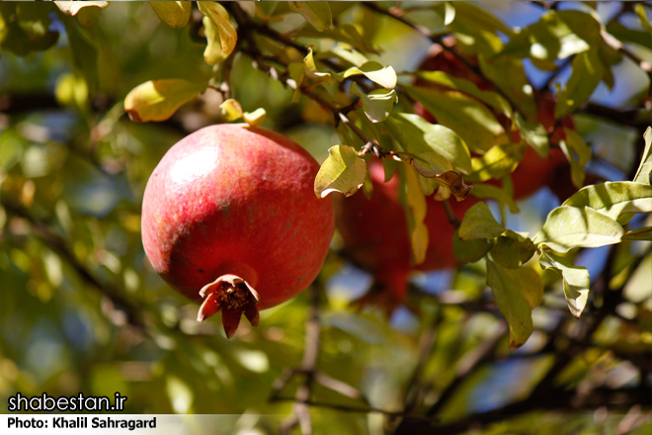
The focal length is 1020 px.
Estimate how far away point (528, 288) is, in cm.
44.7
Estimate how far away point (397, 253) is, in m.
0.627
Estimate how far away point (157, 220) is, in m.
0.430
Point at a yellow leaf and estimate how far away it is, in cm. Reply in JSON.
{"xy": [417, 216], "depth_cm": 48.9}
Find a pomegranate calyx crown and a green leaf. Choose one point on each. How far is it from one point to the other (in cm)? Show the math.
Pomegranate calyx crown: at (229, 302), depth ≈ 43.0 cm
Green leaf: at (461, 116), depth ≈ 50.4 cm
Gap across the image ≈ 13.7 cm
Depth gap = 50.4 - 43.0 = 7.4 cm
Total distance = √(gap across the image² + depth gap²) = √(13.7² + 7.4²) = 15.6 cm
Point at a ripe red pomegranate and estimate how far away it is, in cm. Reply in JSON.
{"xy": [235, 221], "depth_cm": 41.9}
